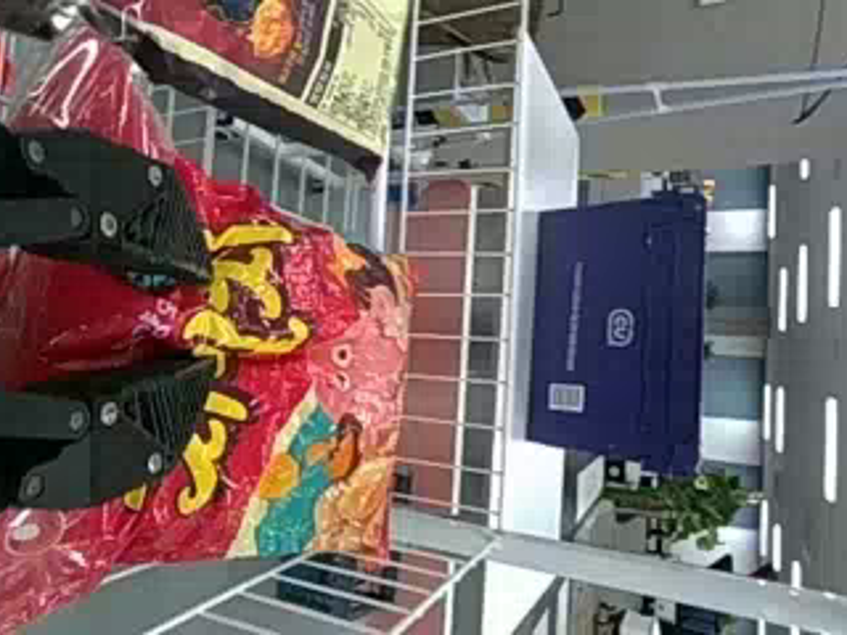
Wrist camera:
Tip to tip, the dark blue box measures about 50 cm.
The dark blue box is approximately 32 cm in width.
